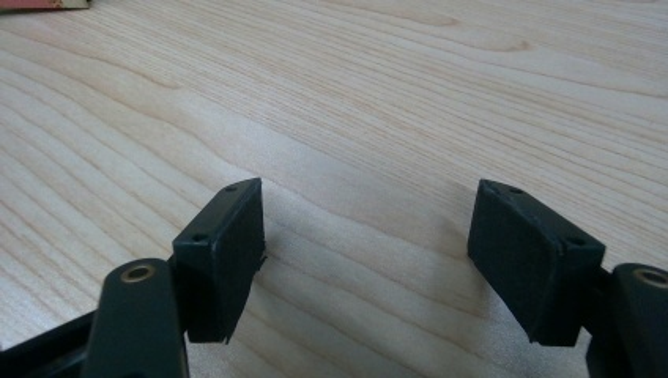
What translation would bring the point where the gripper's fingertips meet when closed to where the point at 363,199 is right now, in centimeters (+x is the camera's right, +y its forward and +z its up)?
(0.1, 0.4, 0.3)

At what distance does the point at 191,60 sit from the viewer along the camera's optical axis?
15.0cm

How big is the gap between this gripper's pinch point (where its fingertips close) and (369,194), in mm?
8

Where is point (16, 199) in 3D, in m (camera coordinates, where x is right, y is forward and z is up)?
(-0.110, 0.118, -0.004)

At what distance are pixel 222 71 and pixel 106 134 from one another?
52mm

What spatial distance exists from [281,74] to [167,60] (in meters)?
0.052

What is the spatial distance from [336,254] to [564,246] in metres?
0.062

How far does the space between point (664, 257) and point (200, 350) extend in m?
0.141

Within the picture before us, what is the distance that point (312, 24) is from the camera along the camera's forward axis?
0.527 ft

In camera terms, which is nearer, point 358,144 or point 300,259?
point 300,259

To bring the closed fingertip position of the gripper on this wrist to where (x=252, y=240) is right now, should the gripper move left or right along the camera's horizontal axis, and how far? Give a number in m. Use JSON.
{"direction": "left", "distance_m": 0.029}

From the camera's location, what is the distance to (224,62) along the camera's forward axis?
0.149m

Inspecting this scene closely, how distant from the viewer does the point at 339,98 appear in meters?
0.138

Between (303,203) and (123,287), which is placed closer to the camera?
(123,287)

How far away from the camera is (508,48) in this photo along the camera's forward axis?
15.2 cm

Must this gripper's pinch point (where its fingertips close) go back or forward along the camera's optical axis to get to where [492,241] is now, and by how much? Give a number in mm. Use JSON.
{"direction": "back", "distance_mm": 30}

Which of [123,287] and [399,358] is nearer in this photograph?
[123,287]

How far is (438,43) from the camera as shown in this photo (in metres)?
0.153

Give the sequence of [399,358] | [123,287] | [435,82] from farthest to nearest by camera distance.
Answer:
[435,82]
[399,358]
[123,287]

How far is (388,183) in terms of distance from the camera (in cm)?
11.9

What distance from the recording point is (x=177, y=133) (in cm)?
13.1

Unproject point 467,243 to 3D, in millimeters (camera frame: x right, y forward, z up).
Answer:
(42, 109, -17)

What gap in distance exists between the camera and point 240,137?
12.9 cm

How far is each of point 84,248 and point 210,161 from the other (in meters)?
0.048

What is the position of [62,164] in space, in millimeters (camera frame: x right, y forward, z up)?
(-100, 125, 9)

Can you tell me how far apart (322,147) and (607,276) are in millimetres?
90

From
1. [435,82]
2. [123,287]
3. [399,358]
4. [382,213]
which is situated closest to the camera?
[123,287]
